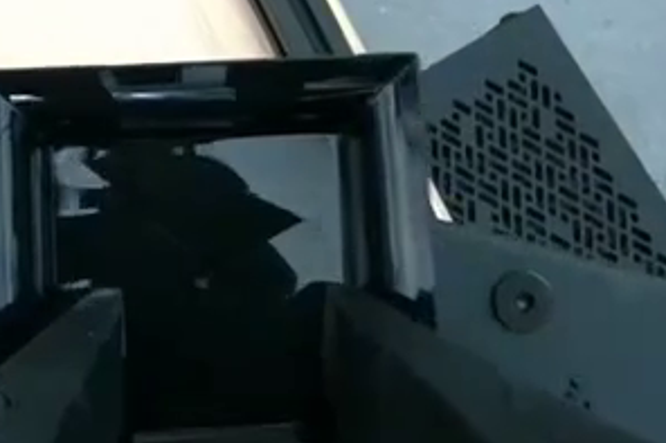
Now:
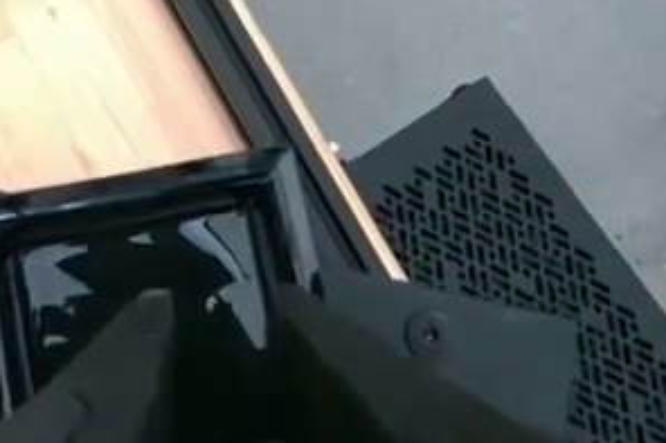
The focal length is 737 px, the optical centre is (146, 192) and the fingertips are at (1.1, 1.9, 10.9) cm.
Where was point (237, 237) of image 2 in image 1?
[321, 160]
